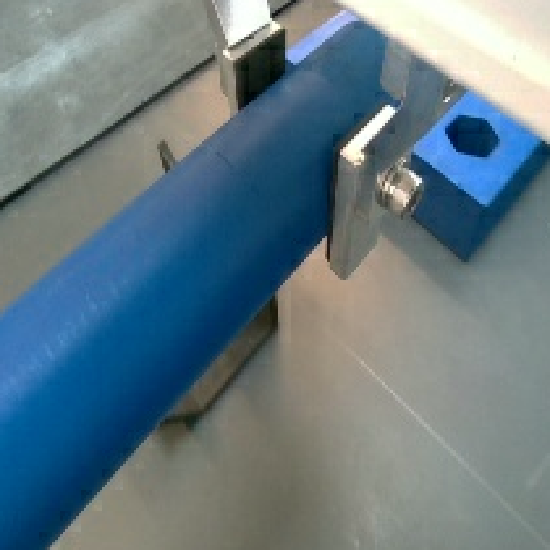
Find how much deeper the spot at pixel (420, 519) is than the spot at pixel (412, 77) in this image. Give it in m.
0.15
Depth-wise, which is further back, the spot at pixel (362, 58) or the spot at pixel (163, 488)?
spot at pixel (163, 488)
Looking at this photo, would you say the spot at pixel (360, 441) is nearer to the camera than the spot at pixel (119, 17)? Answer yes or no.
yes
